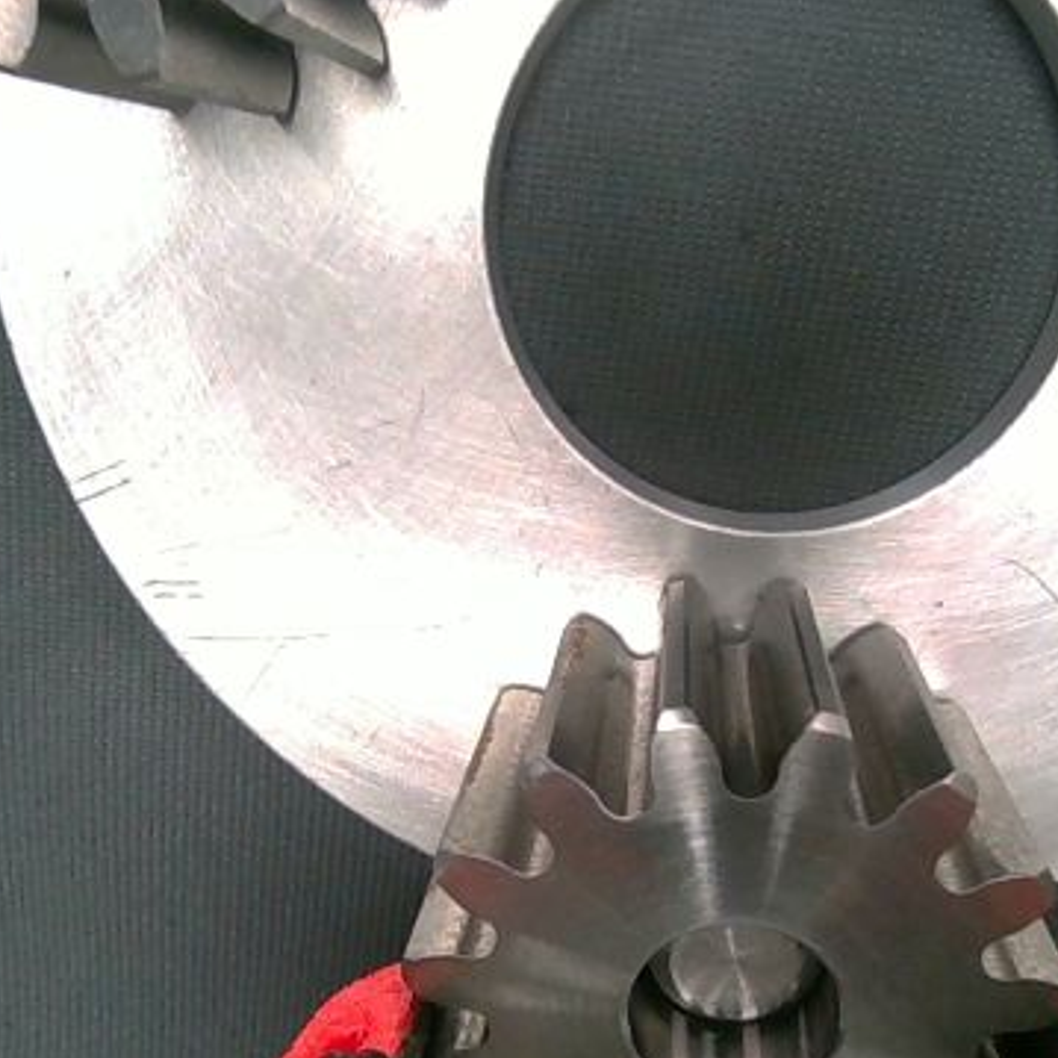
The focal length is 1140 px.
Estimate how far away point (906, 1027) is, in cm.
8.0
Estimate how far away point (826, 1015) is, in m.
0.083
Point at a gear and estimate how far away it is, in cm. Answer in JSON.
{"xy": [735, 932], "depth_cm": 8.4}
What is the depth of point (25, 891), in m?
0.130
